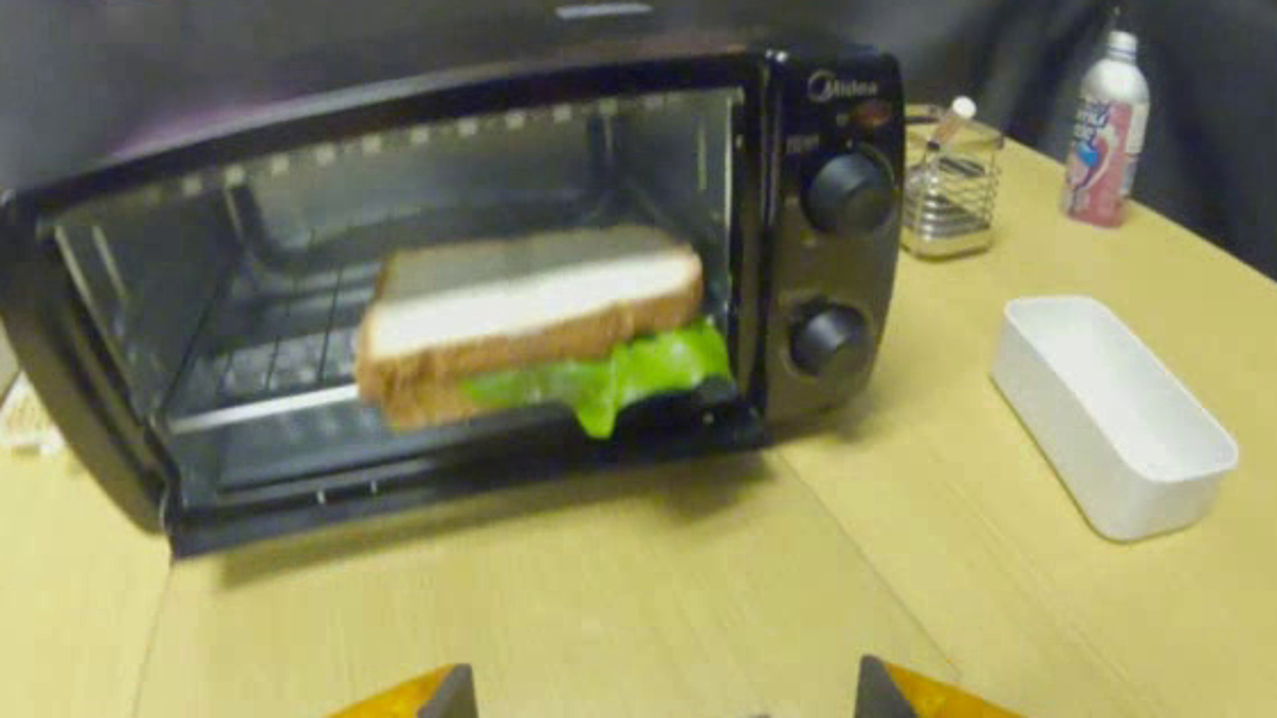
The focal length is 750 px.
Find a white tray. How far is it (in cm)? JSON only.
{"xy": [1136, 486], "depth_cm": 25.6}
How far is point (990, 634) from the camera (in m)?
0.246
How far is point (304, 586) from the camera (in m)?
0.276
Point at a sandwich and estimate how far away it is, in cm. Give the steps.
Pixel: (548, 315)
Endpoints: (357, 354), (709, 322)
Span in pixels = √((709 − 357)² + (354 − 322)²) = 353 px
Physical span ≈ 11.7 cm
Distance from the camera = focal length × physical span ÷ span in pixels = 750 × 11.7 ÷ 353 = 24.9 cm
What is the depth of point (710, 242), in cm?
28.2
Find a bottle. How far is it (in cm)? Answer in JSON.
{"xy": [1116, 94], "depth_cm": 48.7}
